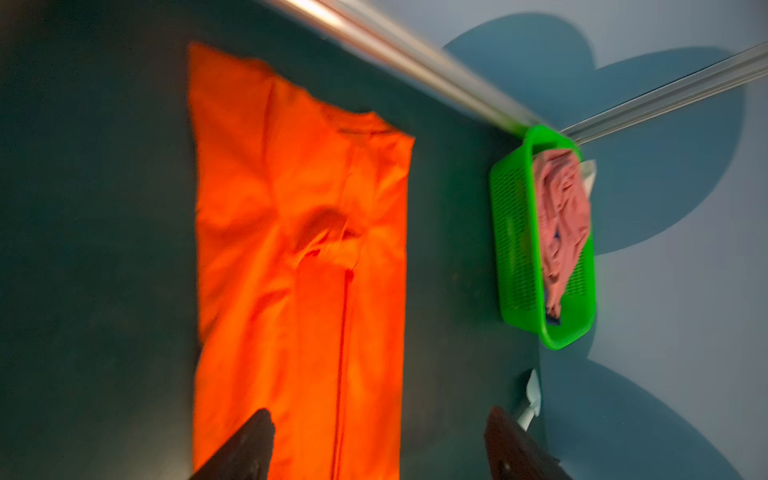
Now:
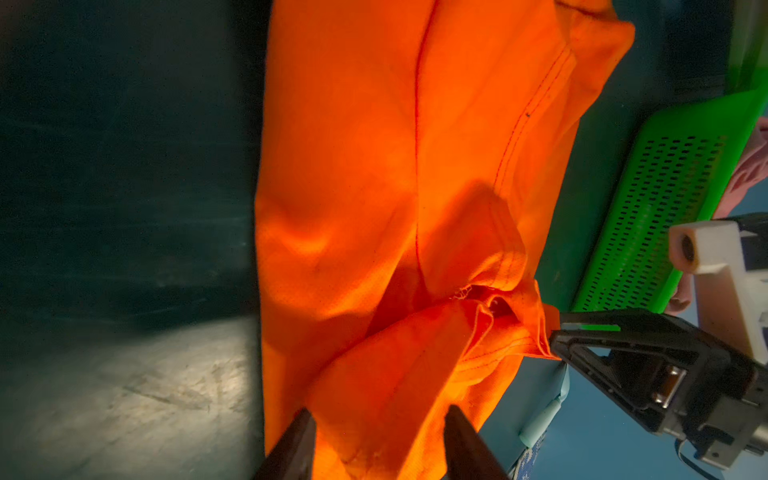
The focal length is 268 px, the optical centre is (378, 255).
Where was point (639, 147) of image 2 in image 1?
[491, 184]
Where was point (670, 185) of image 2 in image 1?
[514, 200]
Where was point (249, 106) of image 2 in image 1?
[194, 176]
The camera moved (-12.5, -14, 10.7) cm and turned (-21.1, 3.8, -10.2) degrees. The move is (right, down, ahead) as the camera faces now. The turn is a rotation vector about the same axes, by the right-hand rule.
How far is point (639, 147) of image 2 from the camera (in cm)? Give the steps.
Match in image 1: (491, 184)
Lens distortion: small
With the camera's turn undone = (491, 184) rotated by (21.1, -3.8, 10.2) degrees = (509, 91)
Shift in x = 509 - 639 = -130 px
Pixels from centre = 509 - 378 = 131 px
Depth = (focal length * move right - pixels from centre * move ahead) / shift = (268 * (-12.5) - 131 * 10.7) / (-130) = (-3350 - 1401.7) / (-130) = -4751.7 / (-130) = 36.6 cm
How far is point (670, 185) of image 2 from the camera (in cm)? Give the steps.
Match in image 1: (514, 200)
Lens distortion: small
With the camera's turn undone = (514, 200) rotated by (21.1, -3.8, 10.2) degrees = (527, 116)
Shift in x = 527 - 670 = -143 px
Pixels from centre = 527 - 378 = 149 px
Depth = (focal length * move right - pixels from centre * move ahead) / shift = (268 * (-12.5) - 149 * 10.7) / (-143) = (-3350 - 1594.3) / (-143) = -4944.3 / (-143) = 34.6 cm
